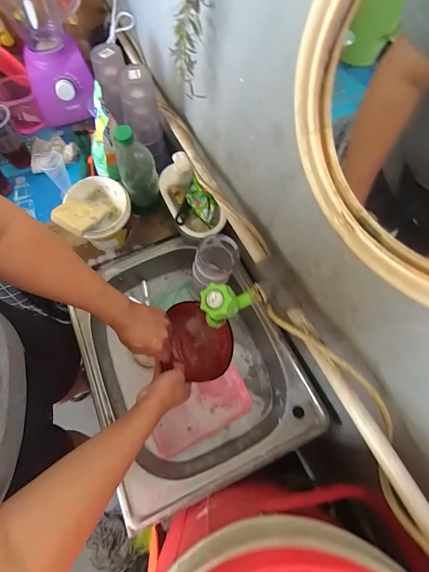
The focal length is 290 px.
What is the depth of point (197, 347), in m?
0.574
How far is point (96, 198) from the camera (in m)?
0.562
